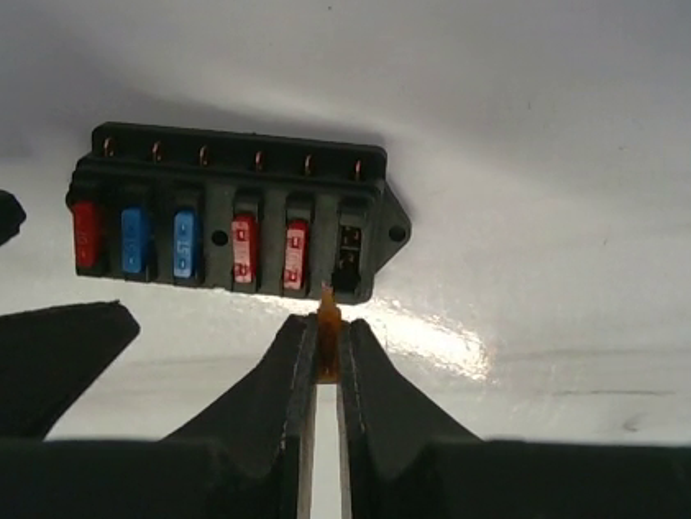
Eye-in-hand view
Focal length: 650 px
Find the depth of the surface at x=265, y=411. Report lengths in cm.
8.8 cm
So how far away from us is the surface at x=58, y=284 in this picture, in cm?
23.5 cm
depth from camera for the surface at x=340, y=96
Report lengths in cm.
20.2 cm
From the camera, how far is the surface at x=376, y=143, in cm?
20.7 cm
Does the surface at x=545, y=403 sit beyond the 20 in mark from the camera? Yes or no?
no
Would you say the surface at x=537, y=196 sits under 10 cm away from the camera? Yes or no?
no
